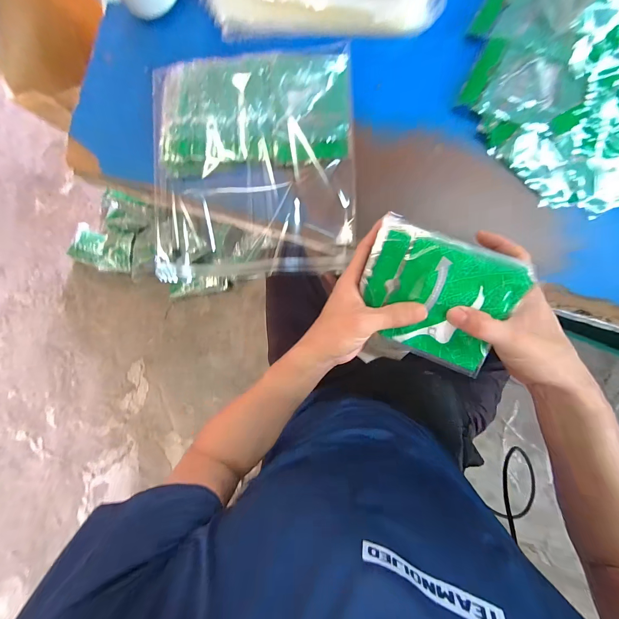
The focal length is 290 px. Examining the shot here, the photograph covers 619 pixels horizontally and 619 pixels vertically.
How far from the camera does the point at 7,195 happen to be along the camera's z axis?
127.5cm

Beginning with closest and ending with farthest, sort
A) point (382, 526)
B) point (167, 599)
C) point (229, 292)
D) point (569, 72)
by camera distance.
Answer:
point (167, 599) → point (382, 526) → point (569, 72) → point (229, 292)

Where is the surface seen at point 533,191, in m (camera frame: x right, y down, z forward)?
(0.292, -0.154, 0.372)

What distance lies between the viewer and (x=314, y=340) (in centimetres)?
29.9

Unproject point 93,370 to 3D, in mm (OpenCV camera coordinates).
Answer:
(-1003, 285, 1324)

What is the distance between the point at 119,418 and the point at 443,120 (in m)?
1.567

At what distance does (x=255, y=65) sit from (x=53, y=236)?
4.736 feet

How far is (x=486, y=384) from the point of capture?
562 millimetres

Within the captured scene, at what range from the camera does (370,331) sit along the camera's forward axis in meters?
0.278

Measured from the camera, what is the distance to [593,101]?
350 millimetres

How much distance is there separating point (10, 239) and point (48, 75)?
1055mm

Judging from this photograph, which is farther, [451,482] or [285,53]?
[285,53]

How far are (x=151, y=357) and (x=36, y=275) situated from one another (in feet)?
2.134

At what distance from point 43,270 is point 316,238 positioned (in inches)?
59.69

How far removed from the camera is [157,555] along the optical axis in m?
0.195

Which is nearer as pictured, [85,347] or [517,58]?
[517,58]

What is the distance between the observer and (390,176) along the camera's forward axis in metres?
0.405

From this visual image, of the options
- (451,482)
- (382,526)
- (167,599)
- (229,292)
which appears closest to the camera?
(167,599)

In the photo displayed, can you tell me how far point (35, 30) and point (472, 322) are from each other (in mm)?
1036

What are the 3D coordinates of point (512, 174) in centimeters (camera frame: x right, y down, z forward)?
(26.3, -17.5, 37.0)

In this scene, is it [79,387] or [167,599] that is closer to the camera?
[167,599]

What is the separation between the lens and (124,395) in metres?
1.302

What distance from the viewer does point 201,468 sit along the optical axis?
341 millimetres
